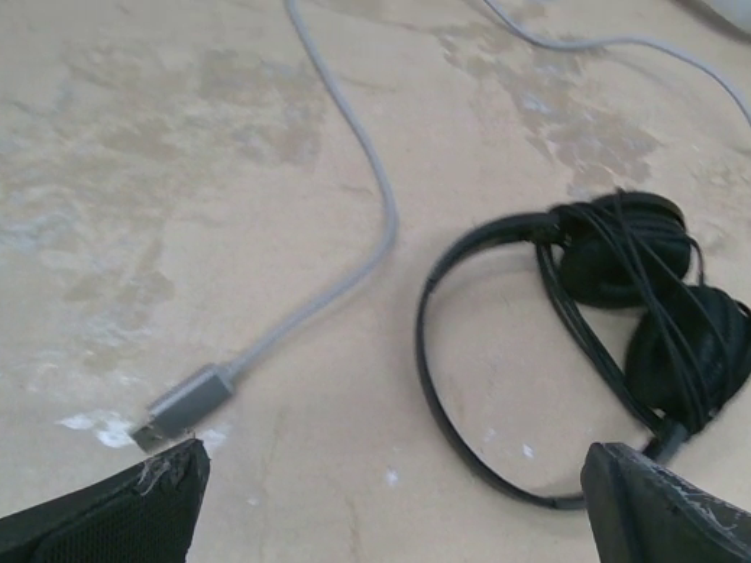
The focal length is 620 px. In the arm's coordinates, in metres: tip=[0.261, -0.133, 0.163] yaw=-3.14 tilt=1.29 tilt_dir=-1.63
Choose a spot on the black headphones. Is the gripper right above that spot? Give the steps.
Black headphones: pixel (622, 265)
Spot straight below the gripper: (350, 548)
Offset right in the picture ≈ 0.121 m
Offset up in the picture ≈ 0.131 m
Picture right, in the arm's axes = (cos(yaw), sin(yaw)) = (cos(-3.14), sin(-3.14)) = (-1.000, -0.002)
Picture up, in the arm's axes = (-sin(yaw), cos(yaw)) = (0.002, -1.000)
Move = offset right * picture right + offset up * picture up = 0.121 * (-1.000, -0.002) + 0.131 * (0.002, -1.000) = (-0.121, -0.131) m
Target = tip + move = (0.261, -0.133) + (-0.121, -0.131) = (0.140, -0.264) m
Distance to move = sqrt((-0.121)^2 + (-0.131)^2) = 0.178 m
Lined up (within 0.02 m)? 0.178 >= 0.02, so no
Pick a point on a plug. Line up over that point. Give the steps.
Plug: pixel (204, 390)
Spot straight below the gripper: (350, 548)
Offset right in the picture ≈ -0.071 m
Offset up in the picture ≈ 0.064 m
Picture right, in the arm's axes = (cos(yaw), sin(yaw)) = (cos(-3.14), sin(-3.14)) = (-1.000, -0.002)
Picture up, in the arm's axes = (-sin(yaw), cos(yaw)) = (0.002, -1.000)
Move = offset right * picture right + offset up * picture up = -0.071 * (-1.000, -0.002) + 0.064 * (0.002, -1.000) = (0.071, -0.064) m
Target = tip + move = (0.261, -0.133) + (0.071, -0.064) = (0.332, -0.197) m
Distance to move = sqrt(0.071^2 + (-0.064)^2) = 0.096 m
Lined up before moving (within 0.02 m)? 0.096 >= 0.02, so no
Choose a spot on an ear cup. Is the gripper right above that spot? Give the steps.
Ear cup: pixel (719, 356)
Spot straight below the gripper: (350, 548)
Offset right in the picture ≈ 0.162 m
Offset up in the picture ≈ 0.083 m
Picture right, in the arm's axes = (cos(yaw), sin(yaw)) = (cos(-3.14), sin(-3.14)) = (-1.000, -0.002)
Picture up, in the arm's axes = (-sin(yaw), cos(yaw)) = (0.002, -1.000)
Move = offset right * picture right + offset up * picture up = 0.162 * (-1.000, -0.002) + 0.083 * (0.002, -1.000) = (-0.162, -0.083) m
Target = tip + move = (0.261, -0.133) + (-0.162, -0.083) = (0.099, -0.216) m
Distance to move = sqrt((-0.162)^2 + (-0.083)^2) = 0.182 m
Lined up (within 0.02 m)? 0.182 >= 0.02, so no
